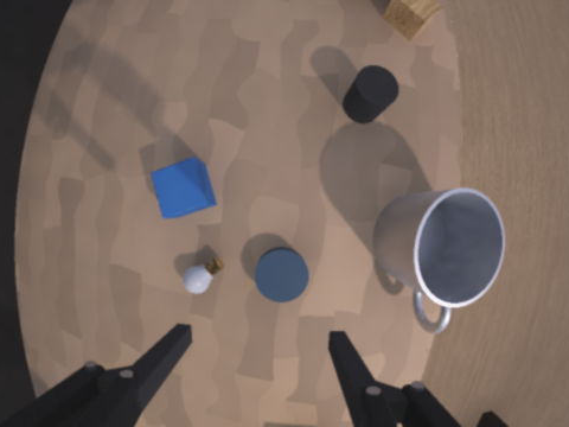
Q1. Give me the depth of the block @ column 183, row 189. In cm, please. A rough figure will do. Tell me briefly.
A1. That's 23 centimeters.

Q2. Work out how far the cube @ column 410, row 16 is from the camera's viewpoint. In cm, please. A rough figure will do. Tell me briefly.
A2. Depth: 24 centimeters.

Q3. Check whether the distance from the camera to the bulb @ column 202, row 275 is below 40 centimeters.
A3. Yes

Q4. Work out how far point column 535, row 67 is from the camera's viewpoint. In cm, please. A rough figure will do. Tell me briefly.
A4. It's about 124 centimeters away.

Q5. What depth would a depth sensor at the camera report for the cylinder @ column 281, row 274, in cm? A rough figure will do. Tell me briefly.
A5. The camera is 25 centimeters from the cylinder @ column 281, row 274.

Q6. In this image, which is closer: point column 392, row 144 or point column 499, row 314? Tell me briefly.
A6. Should be point column 392, row 144.

